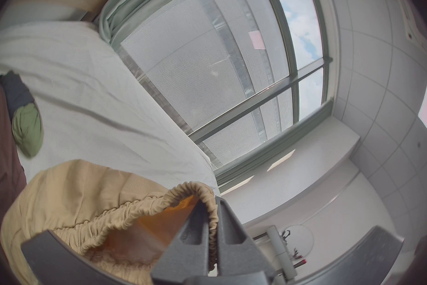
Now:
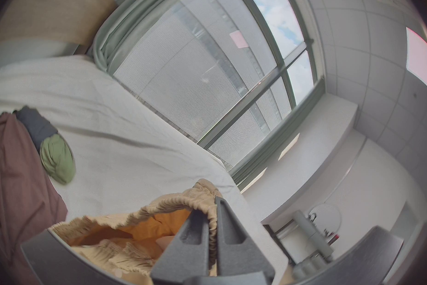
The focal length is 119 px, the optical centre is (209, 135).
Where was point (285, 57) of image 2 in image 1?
[299, 68]
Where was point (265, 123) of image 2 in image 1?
[264, 130]
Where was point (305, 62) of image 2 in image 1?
[318, 79]
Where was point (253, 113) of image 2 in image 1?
[255, 117]
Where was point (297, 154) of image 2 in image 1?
[288, 170]
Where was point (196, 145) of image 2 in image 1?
[186, 137]
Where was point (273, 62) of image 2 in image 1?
[286, 71]
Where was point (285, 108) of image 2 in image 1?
[288, 120]
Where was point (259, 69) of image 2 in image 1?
[271, 75]
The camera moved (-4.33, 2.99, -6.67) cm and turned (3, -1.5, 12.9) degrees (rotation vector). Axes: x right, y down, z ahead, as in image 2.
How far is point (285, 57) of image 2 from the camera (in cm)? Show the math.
Same point in image 1: (299, 68)
Lens distortion: too large to triangulate
Depth ~ 142.6 cm
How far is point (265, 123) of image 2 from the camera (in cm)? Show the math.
Same point in image 1: (264, 130)
Lens distortion: small
Corrected for the turn = (264, 130) rotated by (-3, 1.5, -12.9) degrees = (266, 124)
Parallax in x = 266 - 265 = 1 px, too small to triangulate
Depth ~ 177.2 cm
